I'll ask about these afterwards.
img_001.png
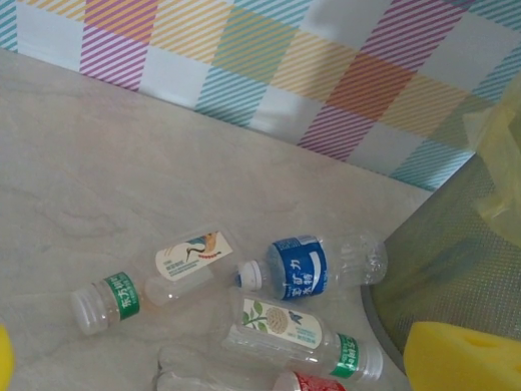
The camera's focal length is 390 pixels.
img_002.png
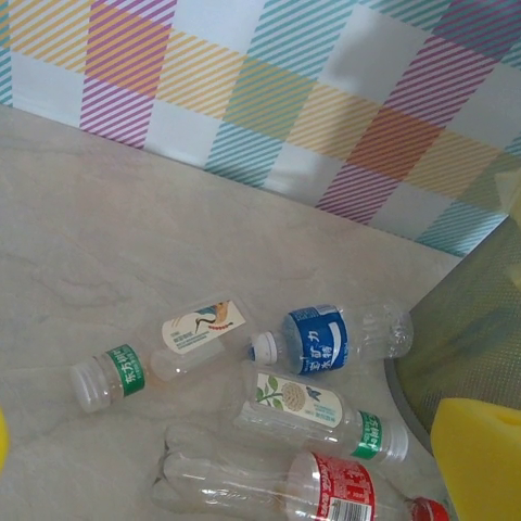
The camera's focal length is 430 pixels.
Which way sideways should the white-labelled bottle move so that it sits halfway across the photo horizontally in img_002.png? Right.
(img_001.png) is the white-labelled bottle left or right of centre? Left.
